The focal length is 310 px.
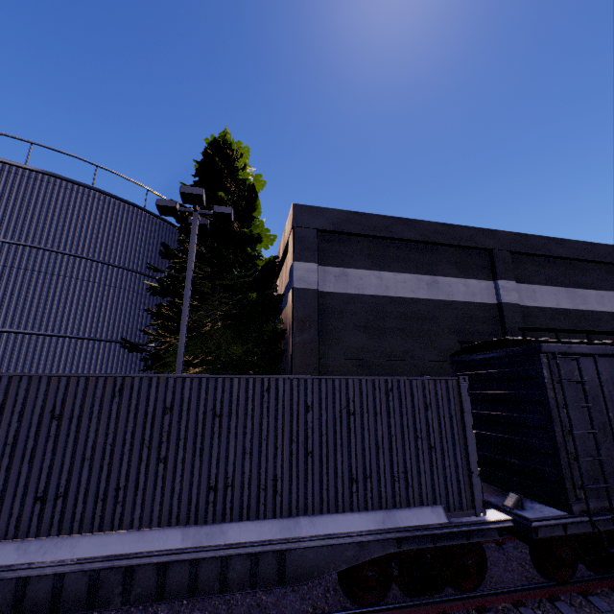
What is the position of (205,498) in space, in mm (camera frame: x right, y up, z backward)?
(-1695, -3205, -5141)

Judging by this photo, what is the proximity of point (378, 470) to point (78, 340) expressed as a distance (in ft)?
37.6

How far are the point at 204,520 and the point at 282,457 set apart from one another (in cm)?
156

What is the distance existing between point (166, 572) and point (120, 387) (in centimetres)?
294

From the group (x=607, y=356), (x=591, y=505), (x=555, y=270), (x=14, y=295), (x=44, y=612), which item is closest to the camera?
(x=44, y=612)

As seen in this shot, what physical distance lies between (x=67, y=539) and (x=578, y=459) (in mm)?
9143

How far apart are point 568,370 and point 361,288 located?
22.0 ft

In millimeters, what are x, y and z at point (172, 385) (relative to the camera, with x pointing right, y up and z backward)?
(-2394, -1389, -5453)

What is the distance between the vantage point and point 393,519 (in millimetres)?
5523

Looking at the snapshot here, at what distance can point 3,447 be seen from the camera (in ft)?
15.6

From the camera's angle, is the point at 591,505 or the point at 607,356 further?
the point at 607,356

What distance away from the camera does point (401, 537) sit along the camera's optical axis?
5.38 m

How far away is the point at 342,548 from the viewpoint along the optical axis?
528 cm

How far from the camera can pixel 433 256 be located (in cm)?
1319

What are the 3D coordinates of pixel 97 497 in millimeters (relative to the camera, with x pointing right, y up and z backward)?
(-3289, -2988, -4816)

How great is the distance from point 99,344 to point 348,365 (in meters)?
9.59

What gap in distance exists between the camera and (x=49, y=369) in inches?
420

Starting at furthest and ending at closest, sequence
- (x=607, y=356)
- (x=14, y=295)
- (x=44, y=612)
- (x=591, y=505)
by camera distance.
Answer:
(x=14, y=295)
(x=607, y=356)
(x=591, y=505)
(x=44, y=612)

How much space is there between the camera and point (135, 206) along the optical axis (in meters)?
13.8

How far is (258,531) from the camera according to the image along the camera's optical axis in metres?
5.04

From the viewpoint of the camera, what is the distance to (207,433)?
17.7 feet

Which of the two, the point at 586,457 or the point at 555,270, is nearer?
the point at 586,457

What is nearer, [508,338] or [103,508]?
[103,508]
